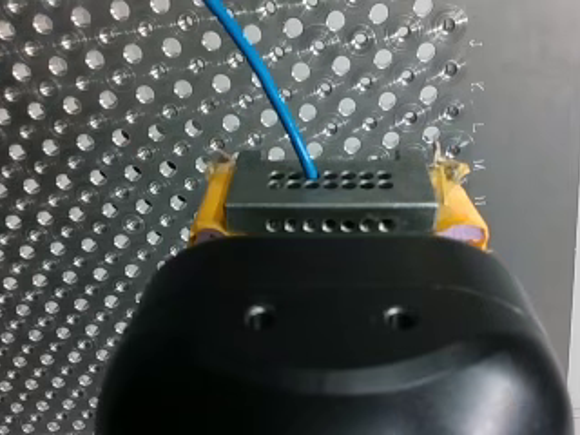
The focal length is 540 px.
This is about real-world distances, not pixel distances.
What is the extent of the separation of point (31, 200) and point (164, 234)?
0.077m

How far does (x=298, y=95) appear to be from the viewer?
273 millimetres

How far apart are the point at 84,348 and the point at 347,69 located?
248 millimetres

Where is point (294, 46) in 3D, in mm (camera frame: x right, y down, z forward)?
(2, -82, 262)

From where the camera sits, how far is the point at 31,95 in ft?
0.948

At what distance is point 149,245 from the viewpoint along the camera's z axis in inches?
12.69

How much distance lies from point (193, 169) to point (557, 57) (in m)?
0.190

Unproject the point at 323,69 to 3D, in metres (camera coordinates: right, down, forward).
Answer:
(0.016, -0.072, 0.266)

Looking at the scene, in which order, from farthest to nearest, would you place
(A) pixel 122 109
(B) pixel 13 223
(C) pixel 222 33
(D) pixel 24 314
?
(D) pixel 24 314
(B) pixel 13 223
(A) pixel 122 109
(C) pixel 222 33

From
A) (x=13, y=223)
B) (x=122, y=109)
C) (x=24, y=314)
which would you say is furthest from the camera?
(x=24, y=314)

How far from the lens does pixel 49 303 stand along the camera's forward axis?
35.2 cm

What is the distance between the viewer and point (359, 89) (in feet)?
0.879

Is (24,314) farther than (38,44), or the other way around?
(24,314)

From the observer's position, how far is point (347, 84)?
0.877 feet

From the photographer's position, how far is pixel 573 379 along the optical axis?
1169 mm

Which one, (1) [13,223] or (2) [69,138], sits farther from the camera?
(1) [13,223]

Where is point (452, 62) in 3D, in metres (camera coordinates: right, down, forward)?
(0.078, -0.074, 0.258)

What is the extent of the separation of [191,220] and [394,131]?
0.124m

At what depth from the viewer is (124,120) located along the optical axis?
0.950 ft

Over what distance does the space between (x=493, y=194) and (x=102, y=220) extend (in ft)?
0.718

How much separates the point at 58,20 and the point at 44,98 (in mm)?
42

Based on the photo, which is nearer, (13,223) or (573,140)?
(573,140)

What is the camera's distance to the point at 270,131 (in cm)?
28.3
